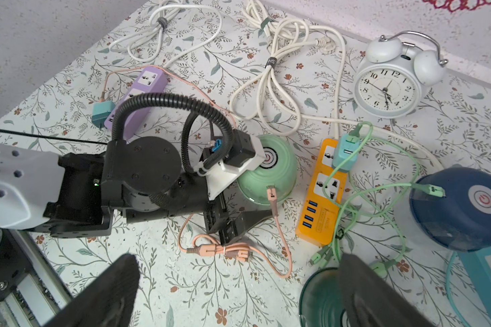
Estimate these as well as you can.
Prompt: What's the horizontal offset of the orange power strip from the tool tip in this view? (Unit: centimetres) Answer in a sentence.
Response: Taken left-right from the claw, the orange power strip is located 10.8 cm to the right.

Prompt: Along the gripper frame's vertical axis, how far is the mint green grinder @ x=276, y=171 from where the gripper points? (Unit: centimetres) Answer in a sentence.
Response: The gripper's vertical error to the mint green grinder @ x=276, y=171, expressed in its own frame, is 7.3 cm down.

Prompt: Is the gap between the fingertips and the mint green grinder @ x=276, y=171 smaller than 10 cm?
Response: No.

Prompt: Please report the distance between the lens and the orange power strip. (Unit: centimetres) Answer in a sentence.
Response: Seen from the camera, the orange power strip lies at a depth of 33.0 cm.

